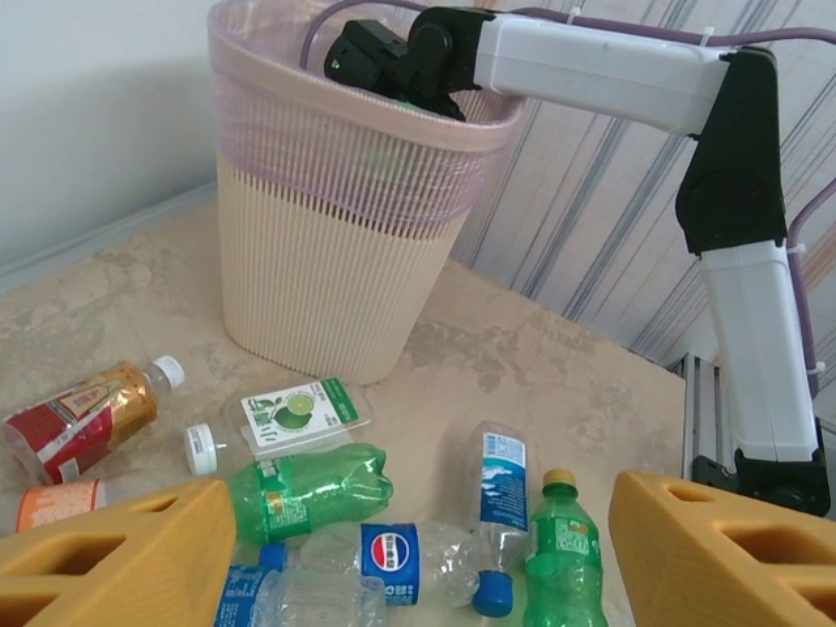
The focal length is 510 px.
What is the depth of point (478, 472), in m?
0.444
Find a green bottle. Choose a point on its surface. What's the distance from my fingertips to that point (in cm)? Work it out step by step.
Where the fingertips would meet: pixel (417, 496), depth: about 9.4 cm
Green bottle: pixel (564, 574), depth: about 38.7 cm
Forward = object depth - fingertip depth = 38.7 - 9.4 = 29.3 cm
Right of the fingertips: about 11.6 cm
Down from the fingertips: about 16.8 cm
Distance = sqrt(forward^2 + right^2 + down^2) = sqrt(29.3^2 + 11.6^2 + 16.8^2) = 35.7 cm
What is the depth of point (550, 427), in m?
0.572
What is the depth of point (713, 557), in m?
0.063
